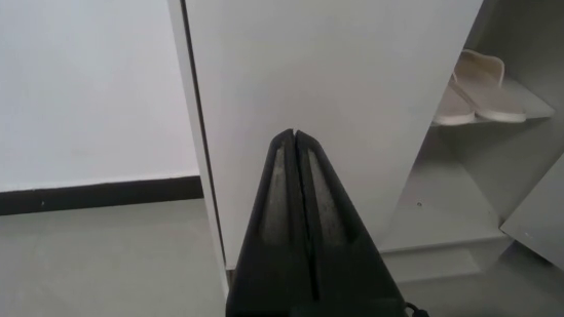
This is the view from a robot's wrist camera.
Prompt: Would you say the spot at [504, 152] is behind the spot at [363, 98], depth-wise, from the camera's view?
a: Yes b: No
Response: a: Yes

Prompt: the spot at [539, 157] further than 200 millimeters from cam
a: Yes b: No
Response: a: Yes

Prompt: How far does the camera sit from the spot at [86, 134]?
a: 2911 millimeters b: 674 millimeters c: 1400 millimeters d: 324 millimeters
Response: b: 674 millimeters

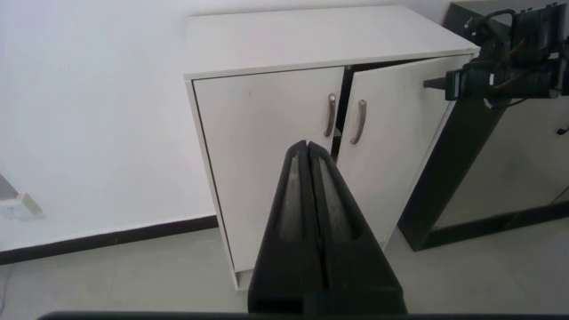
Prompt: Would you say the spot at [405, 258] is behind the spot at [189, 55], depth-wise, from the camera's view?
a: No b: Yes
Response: b: Yes

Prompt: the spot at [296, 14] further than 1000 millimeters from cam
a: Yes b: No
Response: b: No

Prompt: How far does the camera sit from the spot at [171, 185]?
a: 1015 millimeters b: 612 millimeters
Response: a: 1015 millimeters

